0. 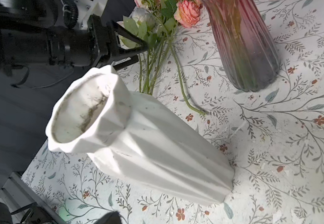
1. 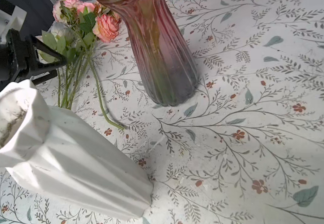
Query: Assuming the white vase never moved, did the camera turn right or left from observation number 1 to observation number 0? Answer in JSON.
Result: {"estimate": "left"}
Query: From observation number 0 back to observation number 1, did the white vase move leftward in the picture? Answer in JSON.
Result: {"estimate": "yes"}
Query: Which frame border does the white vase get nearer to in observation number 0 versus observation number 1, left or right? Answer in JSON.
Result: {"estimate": "right"}
